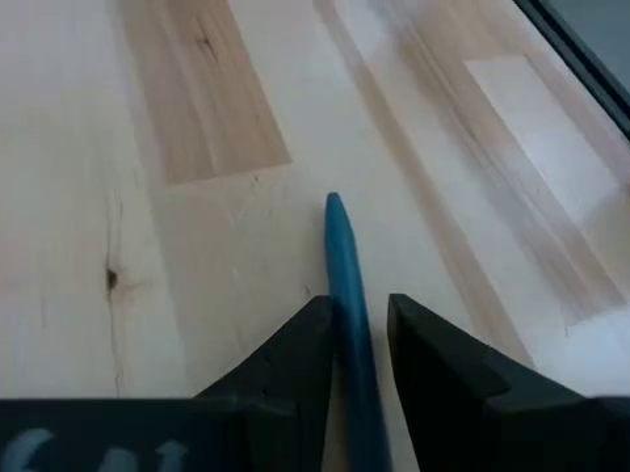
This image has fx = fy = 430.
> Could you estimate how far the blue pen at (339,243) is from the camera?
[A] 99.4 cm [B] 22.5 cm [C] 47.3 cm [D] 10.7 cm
D
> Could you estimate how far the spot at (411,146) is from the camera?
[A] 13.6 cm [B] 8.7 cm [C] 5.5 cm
A
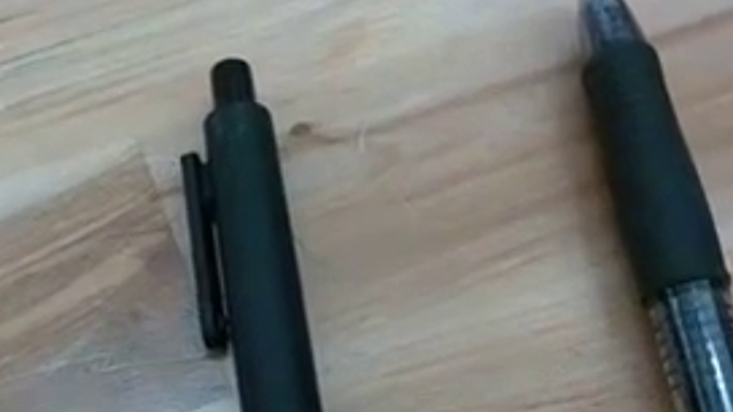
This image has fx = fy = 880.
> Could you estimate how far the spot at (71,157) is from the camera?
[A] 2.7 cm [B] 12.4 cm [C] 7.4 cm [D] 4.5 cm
B
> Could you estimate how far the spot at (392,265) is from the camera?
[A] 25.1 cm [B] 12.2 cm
B
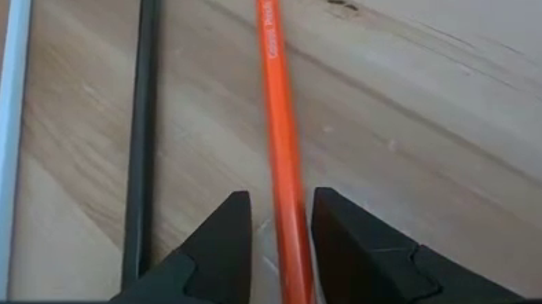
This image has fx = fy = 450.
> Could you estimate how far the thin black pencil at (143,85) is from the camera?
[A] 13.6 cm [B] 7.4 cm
A
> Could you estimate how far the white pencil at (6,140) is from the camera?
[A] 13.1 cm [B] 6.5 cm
A
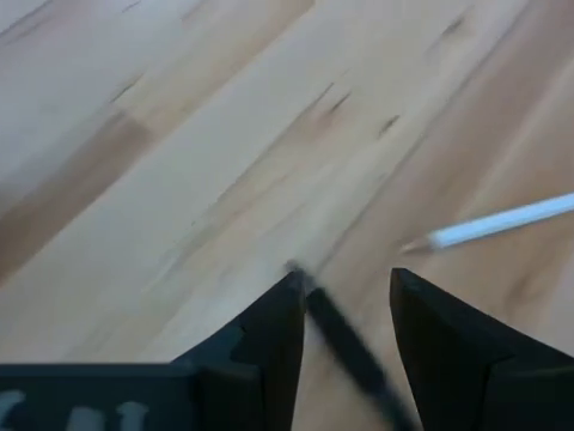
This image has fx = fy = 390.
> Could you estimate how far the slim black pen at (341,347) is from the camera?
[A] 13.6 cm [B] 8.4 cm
A
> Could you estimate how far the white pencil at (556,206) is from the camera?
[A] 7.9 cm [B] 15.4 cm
B
